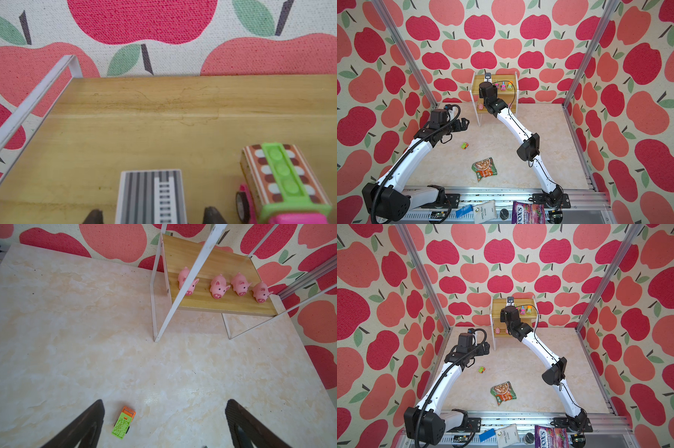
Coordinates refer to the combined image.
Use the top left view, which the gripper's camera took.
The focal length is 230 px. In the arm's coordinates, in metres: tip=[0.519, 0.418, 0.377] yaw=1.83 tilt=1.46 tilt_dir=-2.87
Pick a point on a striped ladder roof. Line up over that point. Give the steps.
Striped ladder roof: at (153, 210)
Going straight down, the gripper lands at: (149, 219)
Gap right in the picture ≈ 0.003 m
Gap up in the picture ≈ -0.004 m
Picture right, in the arm's axes = (cos(yaw), sin(yaw)) = (cos(1.83), sin(1.83)) = (-0.256, 0.967)
Picture up, in the arm's axes = (-sin(yaw), cos(yaw)) = (-0.967, -0.256)
Move = gap right · picture right + gap up · picture up = 0.003 · (-0.256, 0.967) + (-0.004) · (-0.967, -0.256) = (0.003, 0.004) m
Target = tip + move = (0.519, 0.418) + (0.003, 0.004) = (0.522, 0.422) m
Distance to move = √(0.003² + 0.004²) = 0.005 m
Lined up already (within 0.02 m)? 0.005 < 0.02, so yes
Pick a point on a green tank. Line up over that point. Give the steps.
Green tank: at (288, 206)
Going straight down, the gripper lands at: (149, 219)
Gap right in the picture ≈ 0.053 m
Gap up in the picture ≈ -0.004 m
Picture right, in the arm's axes = (cos(yaw), sin(yaw)) = (cos(1.83), sin(1.83)) = (-0.256, 0.967)
Picture up, in the arm's axes = (-sin(yaw), cos(yaw)) = (-0.967, -0.256)
Move = gap right · picture right + gap up · picture up = 0.053 · (-0.256, 0.967) + (-0.004) · (-0.967, -0.256) = (-0.010, 0.052) m
Target = tip + move = (0.519, 0.418) + (-0.010, 0.052) = (0.509, 0.470) m
Distance to move = √((-0.010)² + 0.052²) = 0.053 m
Lined up already (within 0.02 m)? 0.053 ≥ 0.02, so no
